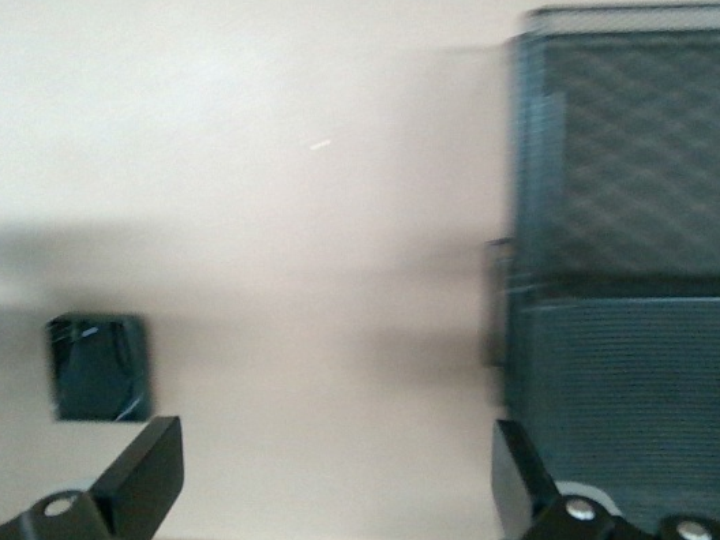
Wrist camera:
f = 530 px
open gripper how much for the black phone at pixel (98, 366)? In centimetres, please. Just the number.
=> 7.6
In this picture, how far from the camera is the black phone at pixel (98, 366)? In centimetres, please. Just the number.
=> 39.4
